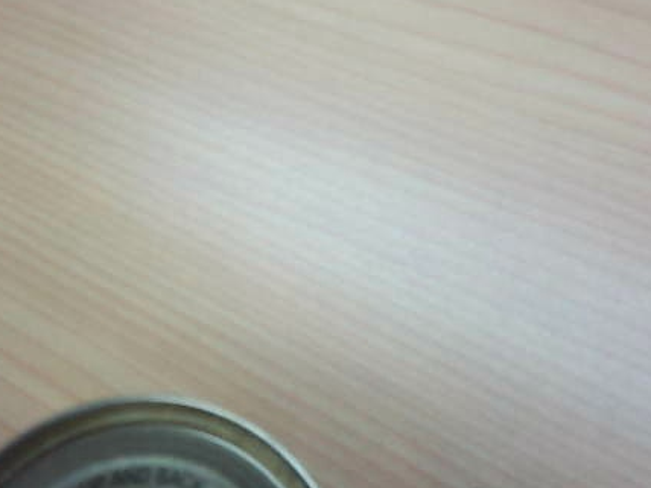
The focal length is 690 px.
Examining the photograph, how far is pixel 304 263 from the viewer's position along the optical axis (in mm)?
145

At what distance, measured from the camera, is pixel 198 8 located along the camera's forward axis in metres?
0.178

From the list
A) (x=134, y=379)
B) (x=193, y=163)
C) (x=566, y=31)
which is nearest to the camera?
(x=134, y=379)

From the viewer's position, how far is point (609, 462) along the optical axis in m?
0.128

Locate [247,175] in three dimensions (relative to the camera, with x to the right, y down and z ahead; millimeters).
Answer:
(-18, -15, 154)

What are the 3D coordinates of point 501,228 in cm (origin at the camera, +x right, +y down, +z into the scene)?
(3.7, -0.3, 15.0)

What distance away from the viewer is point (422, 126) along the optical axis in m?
0.162

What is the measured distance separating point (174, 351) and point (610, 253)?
9.2 centimetres

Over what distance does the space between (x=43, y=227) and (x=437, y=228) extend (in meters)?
0.085

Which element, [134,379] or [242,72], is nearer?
[134,379]

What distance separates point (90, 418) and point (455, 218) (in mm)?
90

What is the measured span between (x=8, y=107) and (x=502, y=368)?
126 millimetres

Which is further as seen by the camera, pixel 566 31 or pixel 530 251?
pixel 566 31

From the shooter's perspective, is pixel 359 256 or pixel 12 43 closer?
pixel 359 256

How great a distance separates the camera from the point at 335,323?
0.455 feet

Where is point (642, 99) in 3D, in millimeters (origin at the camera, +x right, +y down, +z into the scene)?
(74, -34, 168)

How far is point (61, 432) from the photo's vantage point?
3.50 inches

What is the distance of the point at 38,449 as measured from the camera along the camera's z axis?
8.8 centimetres

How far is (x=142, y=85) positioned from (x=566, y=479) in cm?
12.5

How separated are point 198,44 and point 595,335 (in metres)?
0.113

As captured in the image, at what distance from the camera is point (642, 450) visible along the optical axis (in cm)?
12.9

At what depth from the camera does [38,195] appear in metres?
0.150

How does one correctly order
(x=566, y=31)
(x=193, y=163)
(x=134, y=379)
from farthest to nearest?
(x=566, y=31) > (x=193, y=163) > (x=134, y=379)
